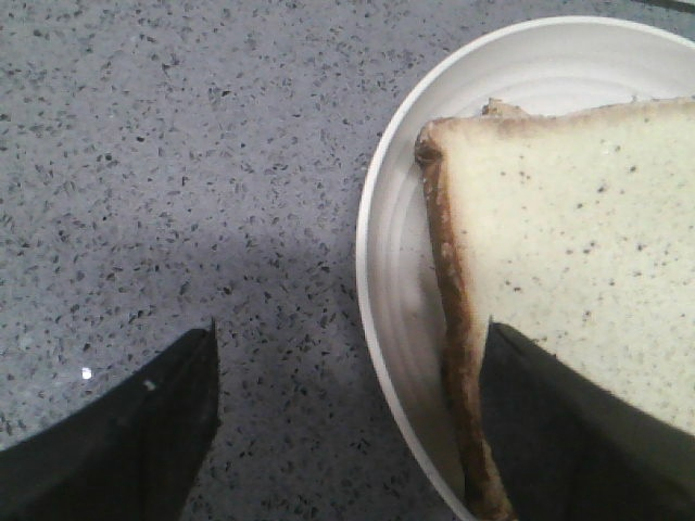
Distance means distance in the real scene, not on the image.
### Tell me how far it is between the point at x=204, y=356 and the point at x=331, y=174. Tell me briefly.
About 10.3 cm, straight-line.

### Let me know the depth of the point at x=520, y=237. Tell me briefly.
15.0 cm from the camera.

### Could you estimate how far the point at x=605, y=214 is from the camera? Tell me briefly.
I'd estimate 15.2 cm.

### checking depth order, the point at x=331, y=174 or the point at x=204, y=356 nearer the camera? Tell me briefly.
That's the point at x=204, y=356.

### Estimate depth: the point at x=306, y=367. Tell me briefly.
Depth: 17.0 cm.

